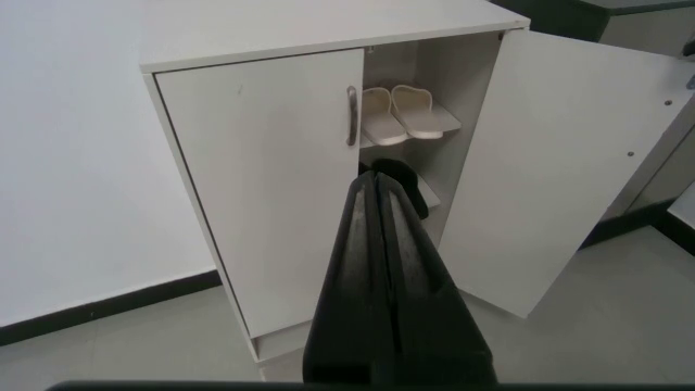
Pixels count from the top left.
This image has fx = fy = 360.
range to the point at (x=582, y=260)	107cm.
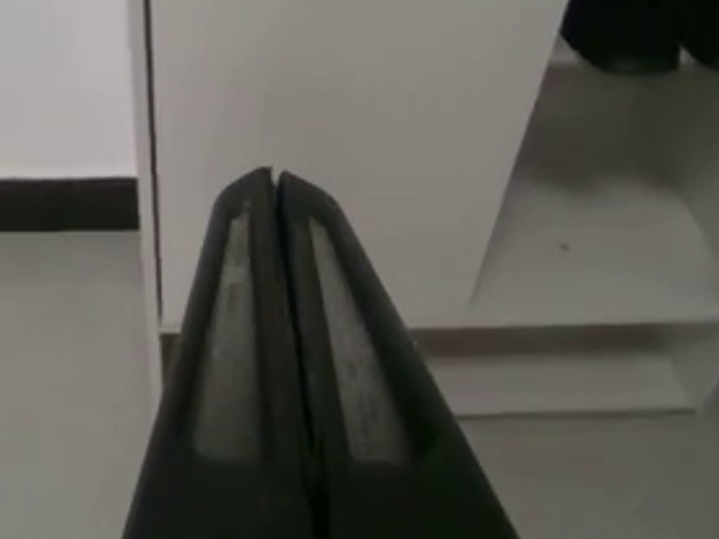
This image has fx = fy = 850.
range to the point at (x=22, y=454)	67cm.
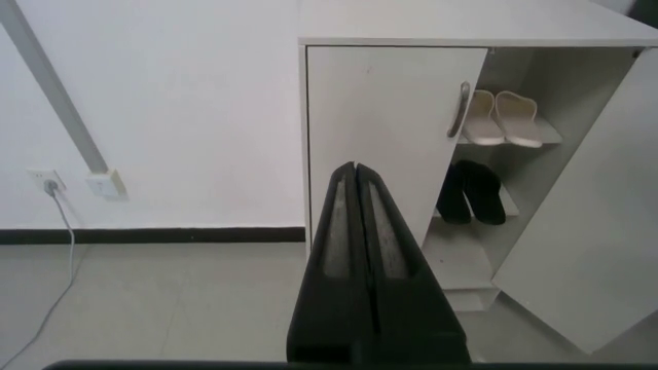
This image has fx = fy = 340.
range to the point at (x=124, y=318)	87cm.
